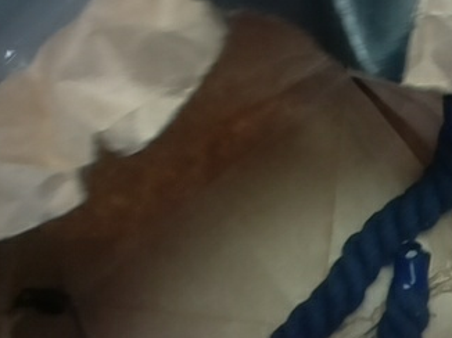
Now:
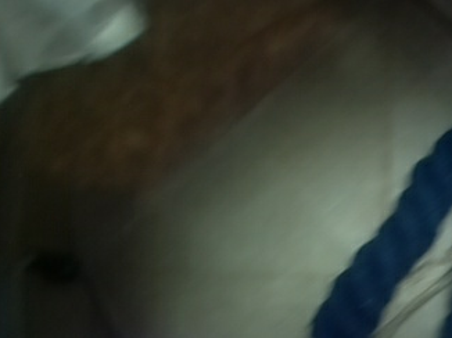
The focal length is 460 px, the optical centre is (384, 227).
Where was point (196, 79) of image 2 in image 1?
[171, 153]
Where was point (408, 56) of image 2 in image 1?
[354, 139]
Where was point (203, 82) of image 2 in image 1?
[177, 155]
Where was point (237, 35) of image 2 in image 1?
[208, 120]
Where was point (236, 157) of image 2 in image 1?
[204, 216]
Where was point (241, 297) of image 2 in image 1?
[201, 336]
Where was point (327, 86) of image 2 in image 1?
[285, 161]
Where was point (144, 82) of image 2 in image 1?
[127, 158]
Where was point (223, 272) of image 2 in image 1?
[187, 314]
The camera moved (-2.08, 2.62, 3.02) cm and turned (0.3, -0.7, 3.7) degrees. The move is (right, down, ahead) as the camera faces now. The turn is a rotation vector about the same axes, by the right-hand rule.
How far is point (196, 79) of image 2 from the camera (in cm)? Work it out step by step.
In image 1: (171, 153)
Lens distortion: small
Corrected for the turn = (171, 153) rotated by (-0.3, 0.7, -3.7) degrees = (174, 169)
Disparity in y = 169 - 79 = 90 px
Pixels from centre = 169 - 227 = -58 px
Depth = (focal length × move down - pixels from centre × move ahead) / disparity = (460 × 2.62 - (-58) × 3.02) / 90 = (1205.2 - (-175.16)) / 90 = 1380.36 / 90 = 15.3 cm
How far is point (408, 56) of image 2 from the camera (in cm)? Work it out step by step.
In image 1: (354, 139)
Lens distortion: small
Corrected for the turn = (354, 139) rotated by (-0.3, 0.7, -3.7) degrees = (354, 143)
Disparity in y = 143 - 56 = 87 px
Pixels from centre = 143 - 227 = -84 px
Depth = (focal length × move down - pixels from centre × move ahead) / disparity = (460 × 2.62 - (-84) × 3.02) / 87 = (1205.2 - (-253.68)) / 87 = 1458.88 / 87 = 16.8 cm
